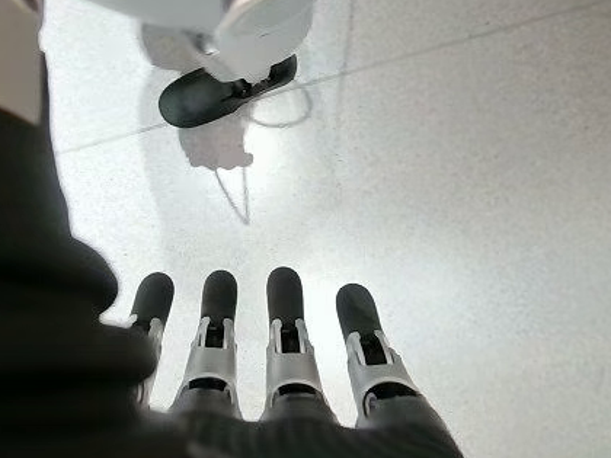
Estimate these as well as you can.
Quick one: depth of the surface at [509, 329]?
approximately 20.9 in
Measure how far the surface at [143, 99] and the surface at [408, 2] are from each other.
approximately 11.1 in
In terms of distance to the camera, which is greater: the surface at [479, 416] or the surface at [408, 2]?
the surface at [479, 416]
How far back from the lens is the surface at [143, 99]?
approximately 17.3 in
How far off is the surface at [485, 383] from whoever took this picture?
approximately 21.5 in
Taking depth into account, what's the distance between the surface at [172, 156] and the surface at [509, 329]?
approximately 16.6 in
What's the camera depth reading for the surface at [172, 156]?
approximately 17.9 in
